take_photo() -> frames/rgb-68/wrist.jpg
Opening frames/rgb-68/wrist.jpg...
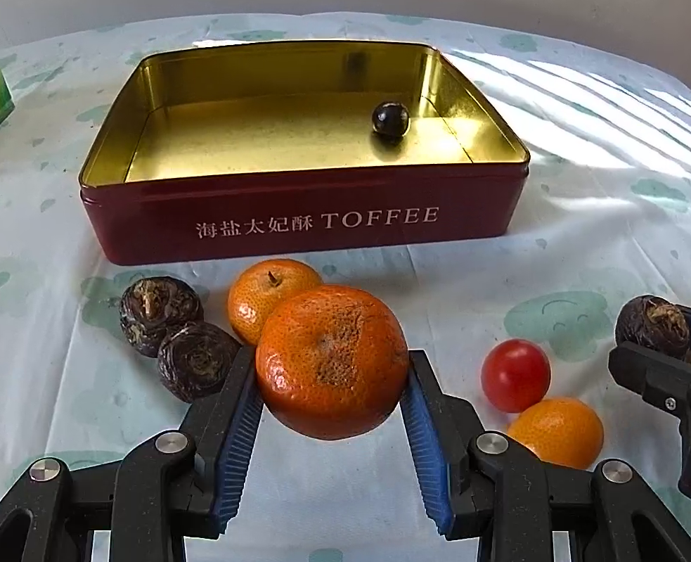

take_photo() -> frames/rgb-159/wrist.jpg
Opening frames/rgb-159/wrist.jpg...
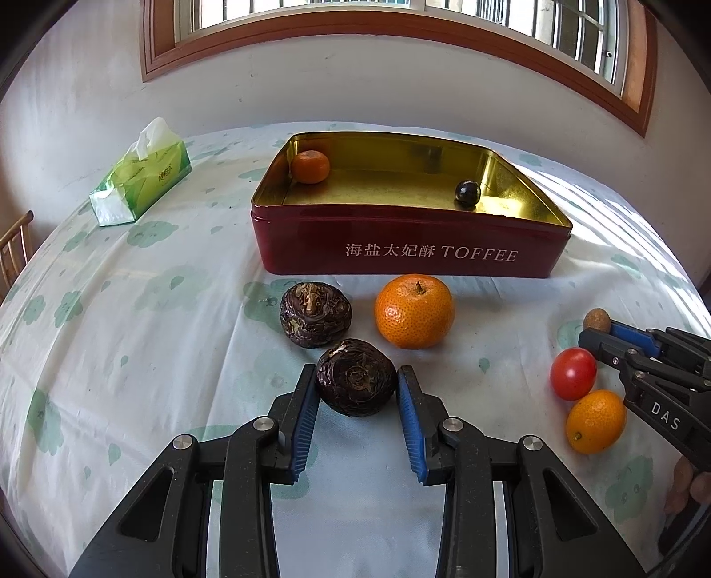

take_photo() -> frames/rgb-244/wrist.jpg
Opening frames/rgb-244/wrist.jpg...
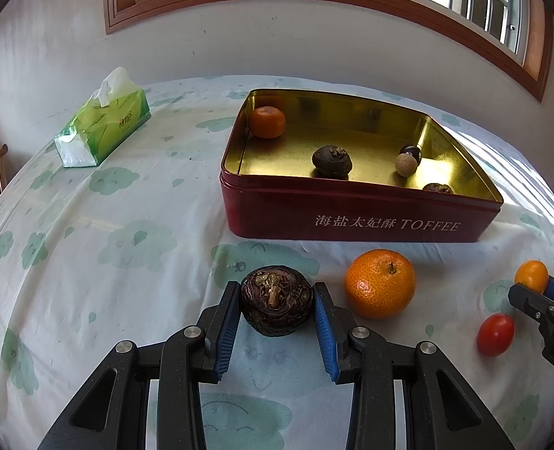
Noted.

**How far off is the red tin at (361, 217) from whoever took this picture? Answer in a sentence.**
Measured from the camera, the red tin at (361, 217) is 14.2 centimetres away.

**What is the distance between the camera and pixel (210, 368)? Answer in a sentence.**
The depth of pixel (210, 368) is 6.3 centimetres.

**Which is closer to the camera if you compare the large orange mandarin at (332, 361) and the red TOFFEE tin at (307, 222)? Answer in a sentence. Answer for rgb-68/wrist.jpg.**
Depth-wise, of the large orange mandarin at (332, 361) and the red TOFFEE tin at (307, 222), the nearer is the large orange mandarin.

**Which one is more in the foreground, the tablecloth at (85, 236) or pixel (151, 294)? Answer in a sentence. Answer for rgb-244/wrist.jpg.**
Comparing the tablecloth at (85, 236) and pixel (151, 294), the smaller distance from the camera belongs to pixel (151, 294).

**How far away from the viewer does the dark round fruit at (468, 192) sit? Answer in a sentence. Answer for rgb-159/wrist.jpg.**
The distance between the camera and the dark round fruit at (468, 192) comes out to 24.4 centimetres.

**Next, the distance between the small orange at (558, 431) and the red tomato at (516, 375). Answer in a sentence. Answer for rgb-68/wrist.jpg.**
The actual distance between the small orange at (558, 431) and the red tomato at (516, 375) is close to 3.0 centimetres.

